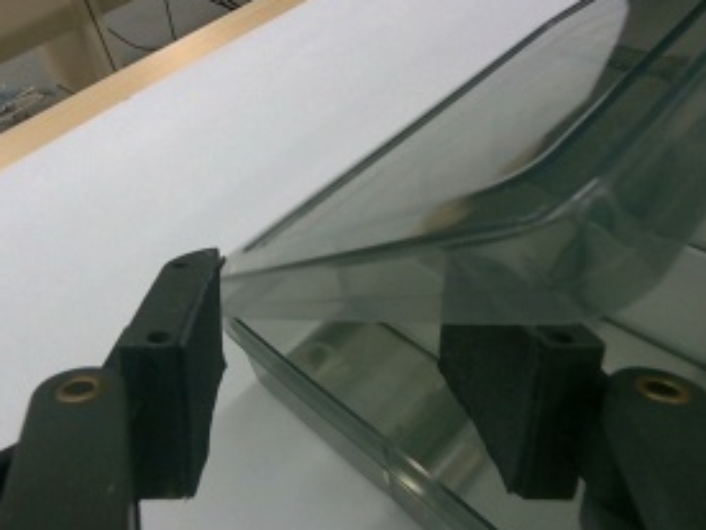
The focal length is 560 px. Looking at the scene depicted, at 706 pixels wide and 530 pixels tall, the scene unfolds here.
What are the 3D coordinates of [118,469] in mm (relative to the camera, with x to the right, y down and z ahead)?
(-24, 21, 55)

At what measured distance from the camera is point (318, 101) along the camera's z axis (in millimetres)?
324

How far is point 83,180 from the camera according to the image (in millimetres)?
294

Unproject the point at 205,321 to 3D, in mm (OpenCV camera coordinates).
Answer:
(-24, 9, 89)

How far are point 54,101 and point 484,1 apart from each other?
5.716ft

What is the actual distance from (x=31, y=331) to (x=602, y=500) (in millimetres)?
220

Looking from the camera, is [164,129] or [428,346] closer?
[428,346]

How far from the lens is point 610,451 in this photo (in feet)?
0.24

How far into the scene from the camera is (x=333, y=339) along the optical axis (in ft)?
0.66

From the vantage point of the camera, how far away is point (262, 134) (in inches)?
12.05

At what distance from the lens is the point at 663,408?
7.0 cm

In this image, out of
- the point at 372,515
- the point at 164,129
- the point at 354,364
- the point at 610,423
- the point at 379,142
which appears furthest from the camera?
the point at 164,129

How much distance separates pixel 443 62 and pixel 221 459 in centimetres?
26.5

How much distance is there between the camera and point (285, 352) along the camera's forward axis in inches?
7.78

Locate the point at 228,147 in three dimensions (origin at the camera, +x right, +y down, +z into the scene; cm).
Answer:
(-6.9, -6.5, 30.0)

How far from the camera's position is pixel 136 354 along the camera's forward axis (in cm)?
7.4

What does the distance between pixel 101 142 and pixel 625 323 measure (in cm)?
28.9

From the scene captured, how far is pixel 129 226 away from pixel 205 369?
0.650ft

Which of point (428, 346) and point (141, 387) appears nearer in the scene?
point (141, 387)

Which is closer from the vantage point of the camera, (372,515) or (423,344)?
(372,515)

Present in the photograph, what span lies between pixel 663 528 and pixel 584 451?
0.078 ft

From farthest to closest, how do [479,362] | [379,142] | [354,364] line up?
[379,142], [354,364], [479,362]

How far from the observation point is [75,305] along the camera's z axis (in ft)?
0.74
